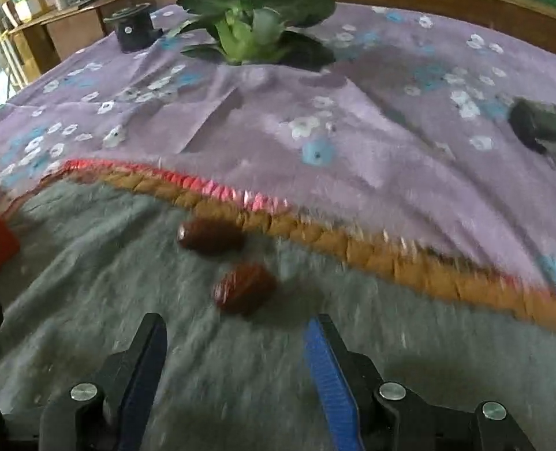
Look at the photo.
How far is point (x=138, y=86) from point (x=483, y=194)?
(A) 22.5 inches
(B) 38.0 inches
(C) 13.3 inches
C
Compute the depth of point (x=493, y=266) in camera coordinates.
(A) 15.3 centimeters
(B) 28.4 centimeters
A
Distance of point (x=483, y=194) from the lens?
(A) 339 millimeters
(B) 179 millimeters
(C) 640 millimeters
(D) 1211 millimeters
B
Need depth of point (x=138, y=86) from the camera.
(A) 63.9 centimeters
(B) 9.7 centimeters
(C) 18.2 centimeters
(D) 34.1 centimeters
D
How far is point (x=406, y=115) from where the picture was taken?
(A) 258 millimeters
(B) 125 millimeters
A
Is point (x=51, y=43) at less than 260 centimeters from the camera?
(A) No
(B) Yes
B
